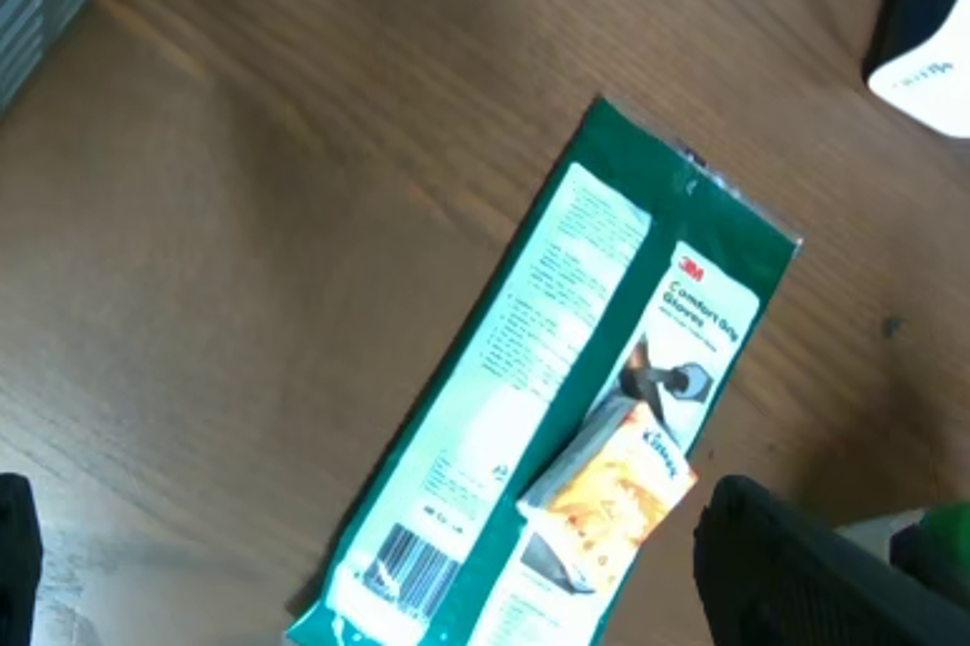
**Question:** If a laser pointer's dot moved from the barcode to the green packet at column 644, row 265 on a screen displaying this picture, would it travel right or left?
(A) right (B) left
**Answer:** (A) right

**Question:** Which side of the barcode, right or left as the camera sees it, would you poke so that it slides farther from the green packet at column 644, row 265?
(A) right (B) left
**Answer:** (A) right

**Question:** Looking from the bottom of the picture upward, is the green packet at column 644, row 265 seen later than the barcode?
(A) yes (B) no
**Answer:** (A) yes

